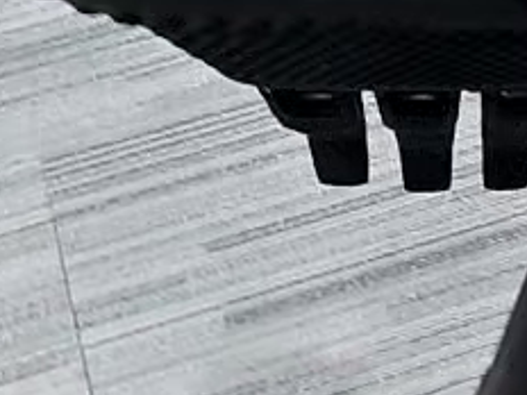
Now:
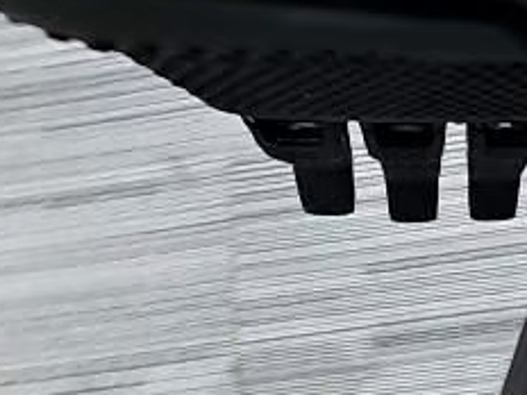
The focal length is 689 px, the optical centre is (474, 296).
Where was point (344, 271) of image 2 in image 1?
[184, 254]
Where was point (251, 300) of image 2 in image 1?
[88, 300]
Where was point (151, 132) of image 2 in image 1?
out of view
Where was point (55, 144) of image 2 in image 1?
out of view
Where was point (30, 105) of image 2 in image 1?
out of view
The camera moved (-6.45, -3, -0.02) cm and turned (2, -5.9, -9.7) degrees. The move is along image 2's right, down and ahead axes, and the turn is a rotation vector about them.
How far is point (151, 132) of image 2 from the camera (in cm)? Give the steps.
In image 1: out of view, so can't triangulate
Estimated depth ≈ 70.6 cm
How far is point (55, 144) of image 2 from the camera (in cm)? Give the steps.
In image 1: out of view, so can't triangulate
Estimated depth ≈ 70.8 cm
